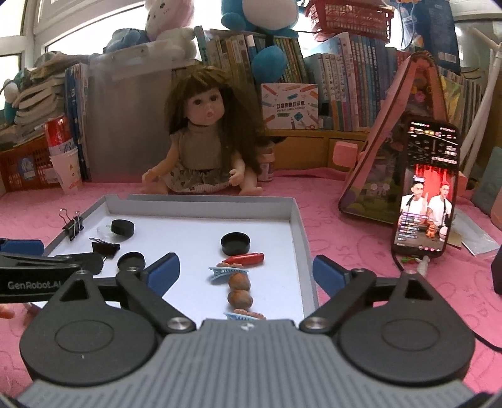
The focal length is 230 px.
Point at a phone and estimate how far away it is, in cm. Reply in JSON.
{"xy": [424, 195], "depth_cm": 22.5}
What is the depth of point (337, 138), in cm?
46.1
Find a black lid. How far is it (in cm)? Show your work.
Location: (235, 243)
Edges: (221, 245), (249, 241)
Size in the image = sqrt((249 - 221)^2 + (245 - 241)^2) = 28 px
Actual size: about 3.4 cm
Depth = focal length * actual size / size in the image = 230 * 3.4 / 28 = 27.9 cm
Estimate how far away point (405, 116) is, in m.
0.235
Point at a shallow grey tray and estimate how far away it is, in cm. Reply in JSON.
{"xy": [301, 232], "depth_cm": 25.1}
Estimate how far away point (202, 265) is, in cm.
24.8
